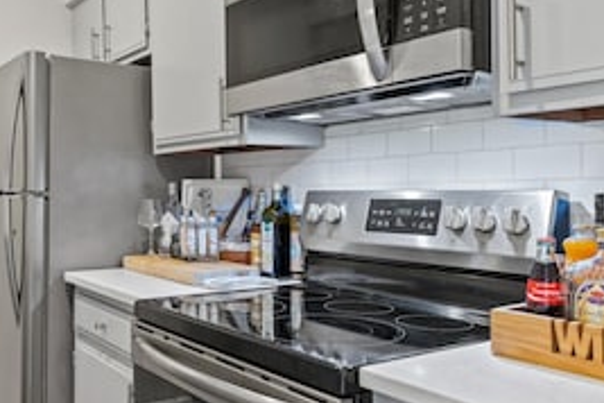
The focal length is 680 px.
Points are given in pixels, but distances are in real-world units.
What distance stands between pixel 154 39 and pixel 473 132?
49.6 inches

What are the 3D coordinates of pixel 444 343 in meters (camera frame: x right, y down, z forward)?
(0.26, 0.27, 1.35)

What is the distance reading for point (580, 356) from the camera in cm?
113

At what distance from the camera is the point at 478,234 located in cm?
171

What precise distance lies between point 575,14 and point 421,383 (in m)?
0.69

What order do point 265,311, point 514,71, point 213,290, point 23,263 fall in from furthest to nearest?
point 23,263 > point 213,290 > point 265,311 > point 514,71

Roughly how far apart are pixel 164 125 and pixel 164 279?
1.93ft

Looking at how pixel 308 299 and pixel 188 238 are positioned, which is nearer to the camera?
pixel 308 299

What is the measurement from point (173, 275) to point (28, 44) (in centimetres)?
164

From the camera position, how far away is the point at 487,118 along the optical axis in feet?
5.75

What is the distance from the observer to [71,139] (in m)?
2.34

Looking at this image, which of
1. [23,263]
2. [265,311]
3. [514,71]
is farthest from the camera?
[23,263]

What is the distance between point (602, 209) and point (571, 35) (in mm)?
318

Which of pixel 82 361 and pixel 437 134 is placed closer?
pixel 437 134

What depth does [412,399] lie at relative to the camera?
1.07 m

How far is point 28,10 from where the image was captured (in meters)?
3.09

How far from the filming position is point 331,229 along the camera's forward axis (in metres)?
2.11

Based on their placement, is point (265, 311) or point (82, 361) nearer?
point (265, 311)

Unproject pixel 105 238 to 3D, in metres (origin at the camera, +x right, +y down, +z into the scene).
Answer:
(-0.74, 0.14, 2.45)

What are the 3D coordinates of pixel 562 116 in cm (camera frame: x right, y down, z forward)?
(52, -18, 147)

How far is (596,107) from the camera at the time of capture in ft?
4.22

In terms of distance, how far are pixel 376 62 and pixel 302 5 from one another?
1.07ft

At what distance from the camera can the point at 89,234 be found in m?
2.41
